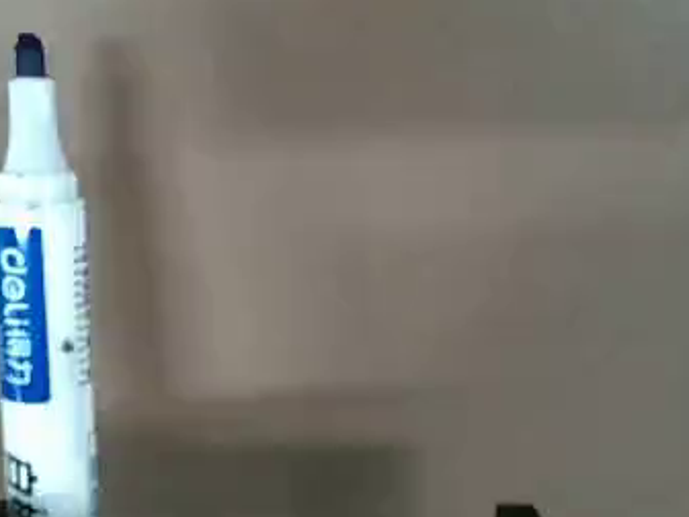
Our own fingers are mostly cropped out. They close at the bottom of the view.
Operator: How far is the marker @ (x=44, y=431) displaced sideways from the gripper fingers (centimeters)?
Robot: 3.1 centimeters left.
